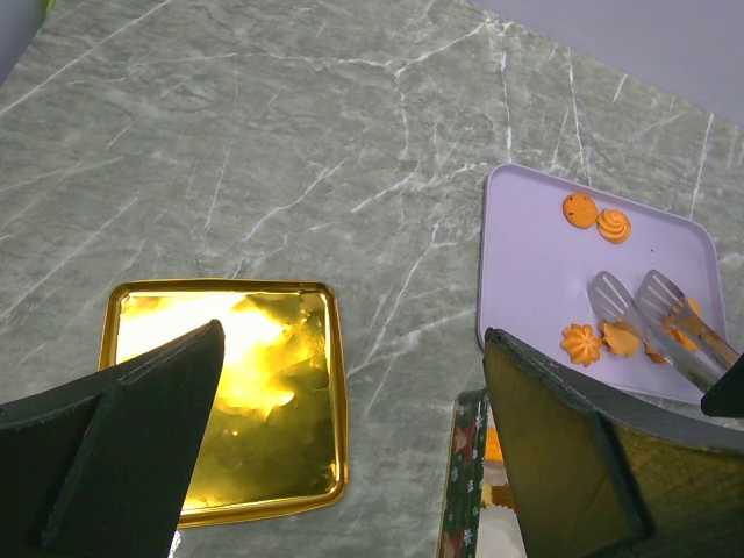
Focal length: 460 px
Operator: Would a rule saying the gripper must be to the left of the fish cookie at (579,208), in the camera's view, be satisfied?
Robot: Yes
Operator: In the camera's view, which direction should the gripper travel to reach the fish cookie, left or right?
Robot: Right
